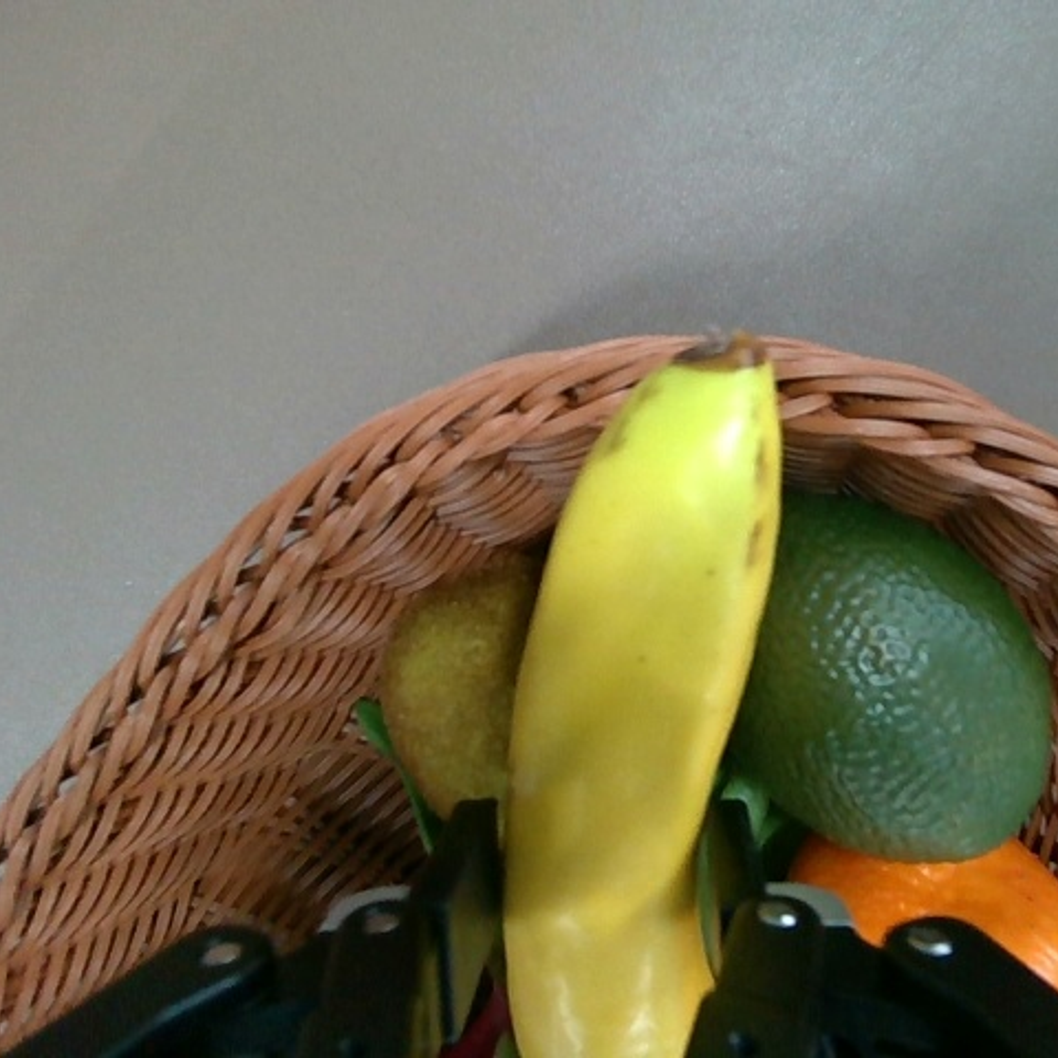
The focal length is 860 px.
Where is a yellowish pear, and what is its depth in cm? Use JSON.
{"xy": [448, 671], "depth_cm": 17.1}
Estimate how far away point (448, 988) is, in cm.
12.3
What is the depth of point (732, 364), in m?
0.13
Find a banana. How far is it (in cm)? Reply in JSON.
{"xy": [638, 616], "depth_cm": 12.7}
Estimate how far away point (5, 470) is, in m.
0.22
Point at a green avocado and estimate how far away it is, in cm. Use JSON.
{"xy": [893, 671], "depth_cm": 15.2}
